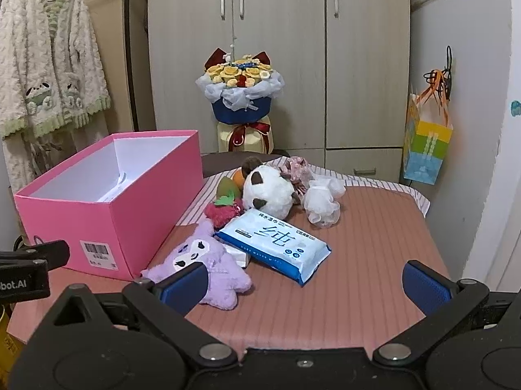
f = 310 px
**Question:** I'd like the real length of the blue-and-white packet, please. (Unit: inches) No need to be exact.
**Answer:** End to end, the blue-and-white packet spans about 5 inches.

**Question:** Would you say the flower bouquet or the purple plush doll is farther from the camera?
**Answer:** Of the flower bouquet and the purple plush doll, the one with the larger depth is the flower bouquet.

